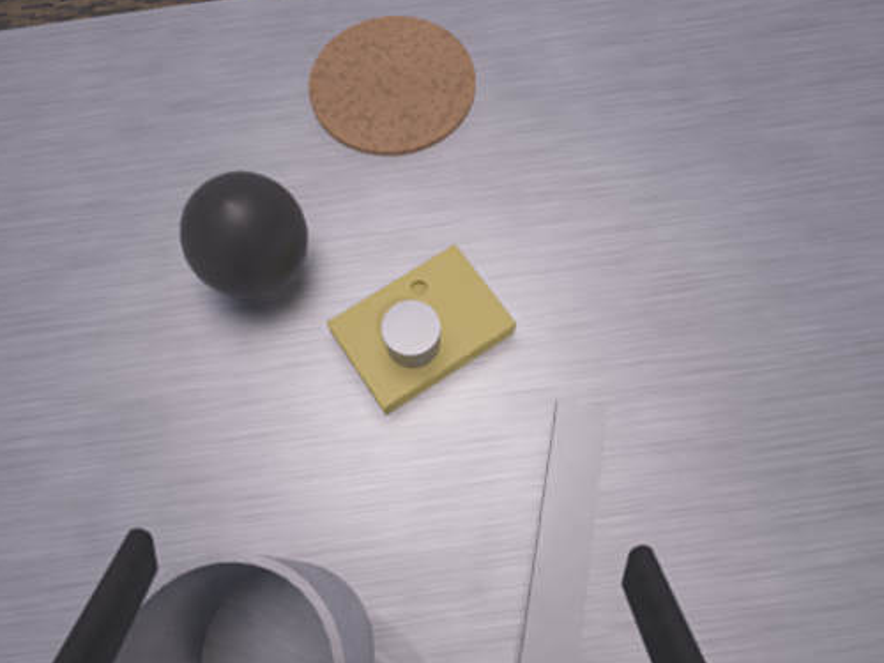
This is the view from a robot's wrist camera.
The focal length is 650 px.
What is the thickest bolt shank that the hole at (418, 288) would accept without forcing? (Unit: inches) 0.3 in.
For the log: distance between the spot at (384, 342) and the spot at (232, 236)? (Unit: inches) 3.1 in.
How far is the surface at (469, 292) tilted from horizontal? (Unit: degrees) 0 deg.
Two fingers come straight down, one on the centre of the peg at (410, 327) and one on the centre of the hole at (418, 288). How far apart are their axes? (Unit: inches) 1.1 in.
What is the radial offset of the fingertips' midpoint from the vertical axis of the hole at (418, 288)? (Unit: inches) 4.9 in.
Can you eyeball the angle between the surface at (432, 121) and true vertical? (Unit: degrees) 90 deg.
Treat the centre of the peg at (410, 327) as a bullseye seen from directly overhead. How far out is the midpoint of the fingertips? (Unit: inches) 3.9 in.
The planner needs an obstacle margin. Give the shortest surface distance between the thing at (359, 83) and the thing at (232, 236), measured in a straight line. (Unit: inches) 2.2 in.
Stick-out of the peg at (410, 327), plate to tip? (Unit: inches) 0.7 in.
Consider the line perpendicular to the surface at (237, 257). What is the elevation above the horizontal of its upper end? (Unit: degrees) 41 deg.
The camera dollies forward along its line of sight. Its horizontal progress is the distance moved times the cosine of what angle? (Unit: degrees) 68 deg.
